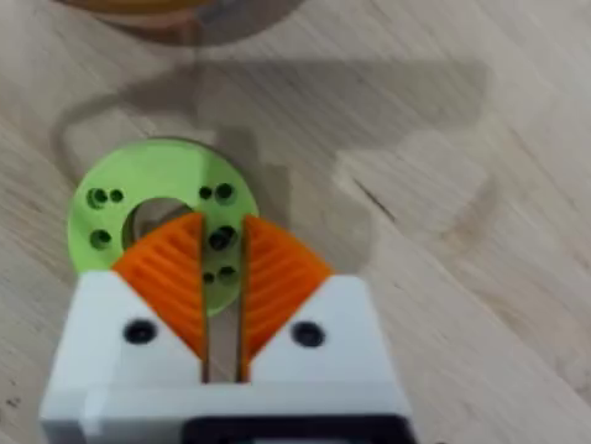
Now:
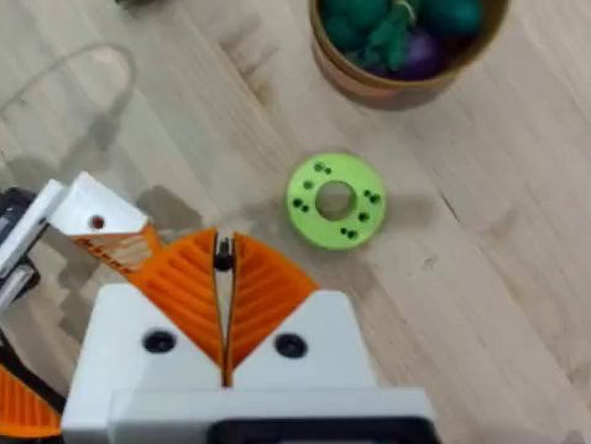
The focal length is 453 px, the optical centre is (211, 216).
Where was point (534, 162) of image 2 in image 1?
[511, 81]
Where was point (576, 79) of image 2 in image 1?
out of view
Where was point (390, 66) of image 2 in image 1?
out of view
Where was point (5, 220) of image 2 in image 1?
out of view
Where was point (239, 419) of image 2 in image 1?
on the gripper
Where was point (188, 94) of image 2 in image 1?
out of view
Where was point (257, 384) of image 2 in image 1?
on the gripper
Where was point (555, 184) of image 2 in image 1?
[554, 115]
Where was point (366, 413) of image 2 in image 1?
on the gripper
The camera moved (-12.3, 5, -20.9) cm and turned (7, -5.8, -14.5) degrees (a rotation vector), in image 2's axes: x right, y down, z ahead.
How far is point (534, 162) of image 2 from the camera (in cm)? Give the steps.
Match in image 1: (511, 81)
Lens distortion: small
Without the rotation = (511, 81) rotated by (-7, 5.8, 14.5) degrees = (594, 220)
Shift in x = 594 - 534 = 60 px
Pixels from centre = 594 - 211 = 383 px
Depth = (focal length * move right - pixels from centre * move ahead) / shift = (453 * (-12.3) - 383 * (-20.9)) / 60 = (-5571.9 - (-8004.7)) / 60 = 2432.8 / 60 = 40.5 cm
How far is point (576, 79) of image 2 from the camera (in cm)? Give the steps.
Match in image 1: out of view, so can't triangulate
Estimated depth: about 39.9 cm
